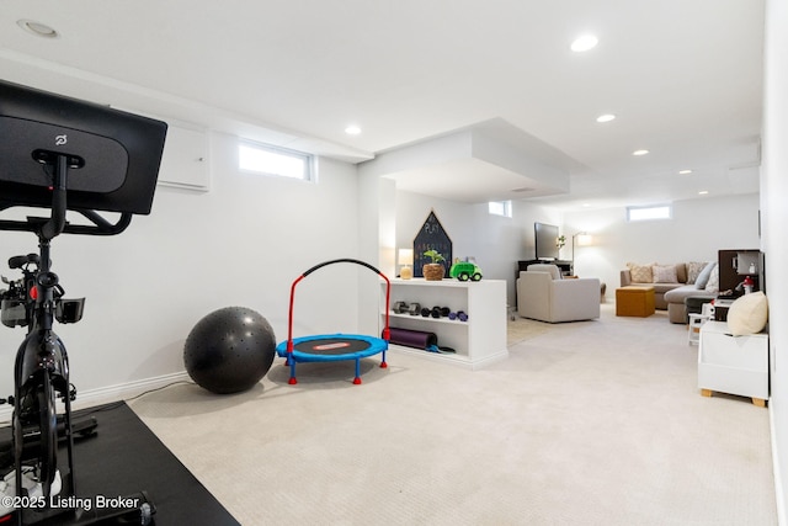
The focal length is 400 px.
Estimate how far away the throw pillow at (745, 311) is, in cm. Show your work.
Edge pixels: (747, 293), (747, 335)
Physical size: about 29.6 cm
Apparent size = 335 - 293 = 42 px
Distance from the camera = focal length * physical size / apparent size = 400 * 29.6 / 42 = 281.9 cm
